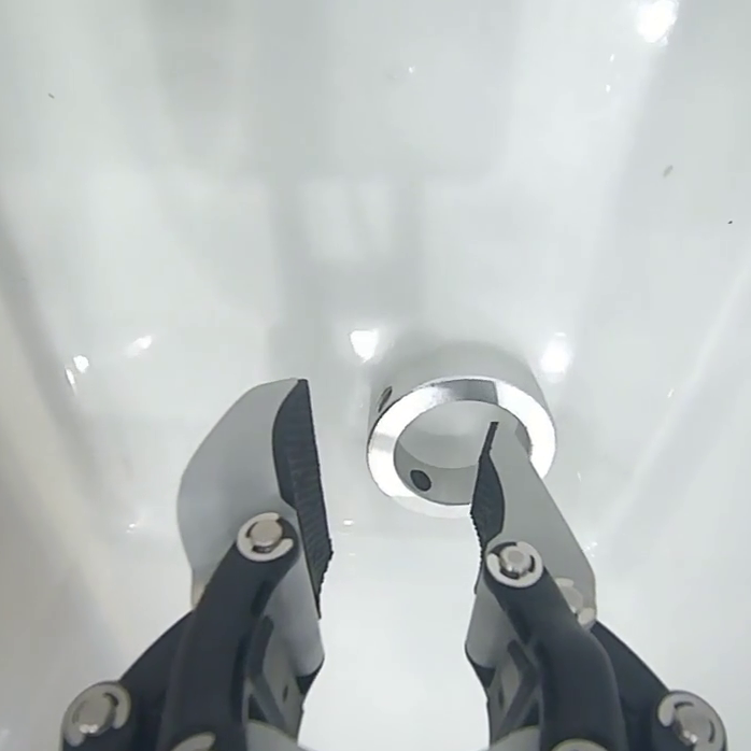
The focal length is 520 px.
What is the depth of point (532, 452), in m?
0.14
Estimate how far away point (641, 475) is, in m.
0.16
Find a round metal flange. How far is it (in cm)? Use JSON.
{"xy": [464, 388], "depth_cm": 12.4}
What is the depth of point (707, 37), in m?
0.09
